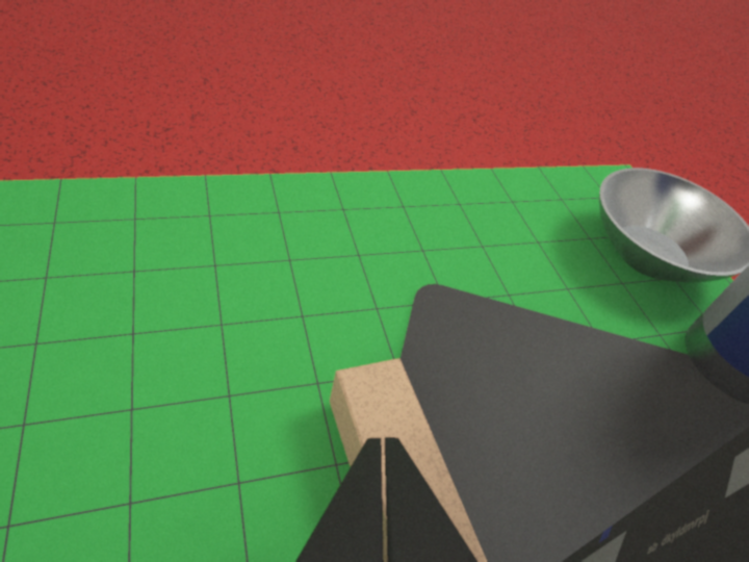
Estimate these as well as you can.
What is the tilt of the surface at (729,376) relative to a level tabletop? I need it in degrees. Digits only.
90

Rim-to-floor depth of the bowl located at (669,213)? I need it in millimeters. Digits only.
26

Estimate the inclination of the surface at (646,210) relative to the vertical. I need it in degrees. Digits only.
44

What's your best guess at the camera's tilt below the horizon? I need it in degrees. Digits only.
46

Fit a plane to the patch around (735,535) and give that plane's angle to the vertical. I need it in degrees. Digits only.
0

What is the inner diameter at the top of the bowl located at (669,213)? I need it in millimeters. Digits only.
81

